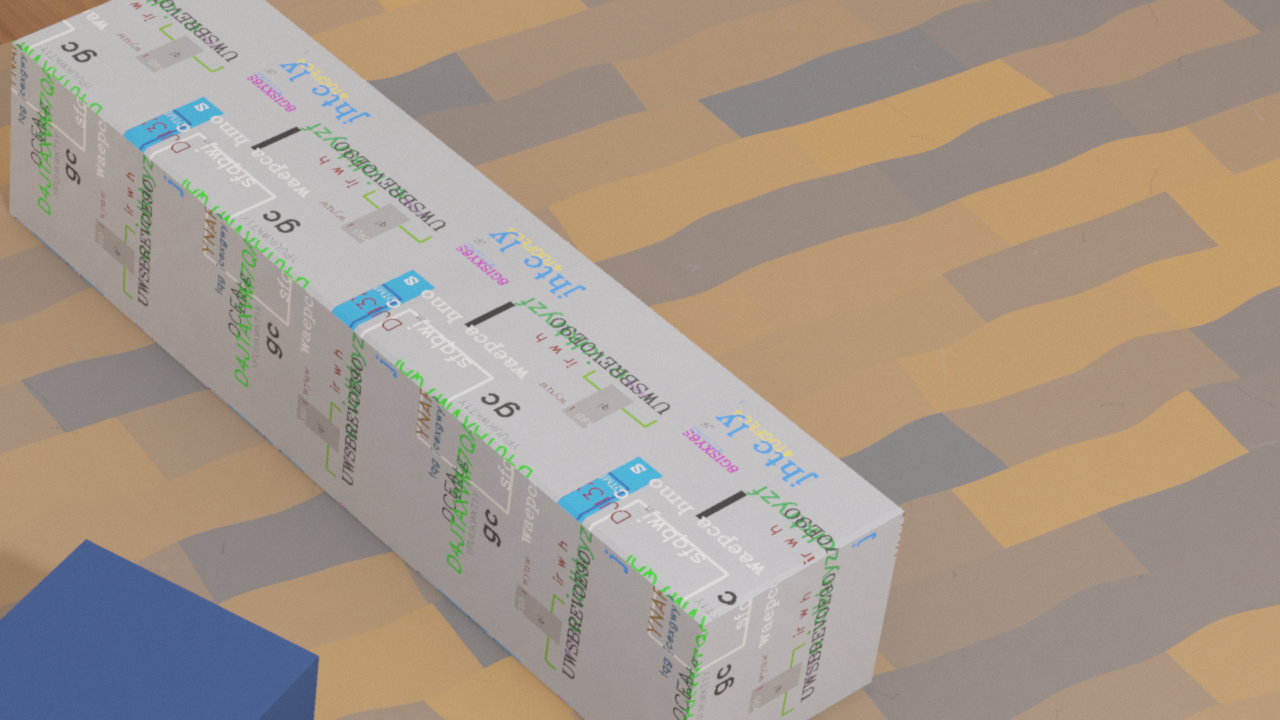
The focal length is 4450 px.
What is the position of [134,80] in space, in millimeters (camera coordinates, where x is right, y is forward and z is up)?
(-88, 773, 49)

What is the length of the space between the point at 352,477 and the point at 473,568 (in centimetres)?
3.1

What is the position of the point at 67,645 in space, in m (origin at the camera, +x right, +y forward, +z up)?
(-0.085, 0.664, -0.043)

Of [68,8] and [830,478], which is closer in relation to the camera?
[830,478]

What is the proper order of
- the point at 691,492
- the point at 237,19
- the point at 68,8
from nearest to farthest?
the point at 691,492 → the point at 237,19 → the point at 68,8

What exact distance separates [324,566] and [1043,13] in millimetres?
220

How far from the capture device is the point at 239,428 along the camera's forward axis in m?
0.768

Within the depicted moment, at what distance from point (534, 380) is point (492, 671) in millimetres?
49

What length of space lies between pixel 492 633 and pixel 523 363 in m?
0.045

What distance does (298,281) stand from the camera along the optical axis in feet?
2.419

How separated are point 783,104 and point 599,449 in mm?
158

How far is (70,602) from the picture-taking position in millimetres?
671

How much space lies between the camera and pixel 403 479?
73.6cm

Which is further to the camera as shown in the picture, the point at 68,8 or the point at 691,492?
the point at 68,8

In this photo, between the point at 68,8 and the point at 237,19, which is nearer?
the point at 237,19

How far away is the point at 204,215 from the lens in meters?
0.752

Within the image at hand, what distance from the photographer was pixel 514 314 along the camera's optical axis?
73.6 centimetres

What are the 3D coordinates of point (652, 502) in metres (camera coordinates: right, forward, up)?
(0.002, 0.705, -0.023)

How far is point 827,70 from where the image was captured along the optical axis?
0.863 metres

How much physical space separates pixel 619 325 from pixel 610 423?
0.025 metres

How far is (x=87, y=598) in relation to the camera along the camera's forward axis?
2.204ft

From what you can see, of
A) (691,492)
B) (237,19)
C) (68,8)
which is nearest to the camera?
(691,492)

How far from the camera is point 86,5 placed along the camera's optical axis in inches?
71.52
